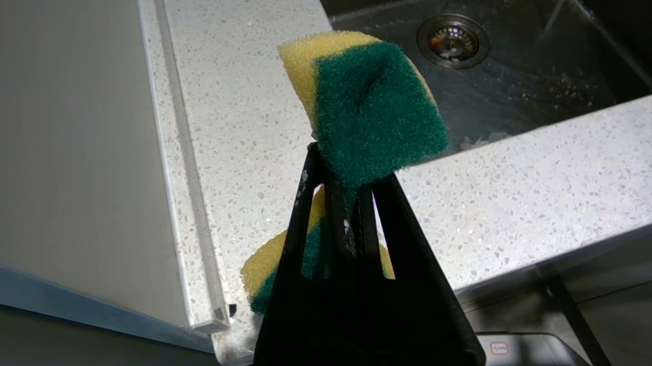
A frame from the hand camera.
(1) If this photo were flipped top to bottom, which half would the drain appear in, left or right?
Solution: right
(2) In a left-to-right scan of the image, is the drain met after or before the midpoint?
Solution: after
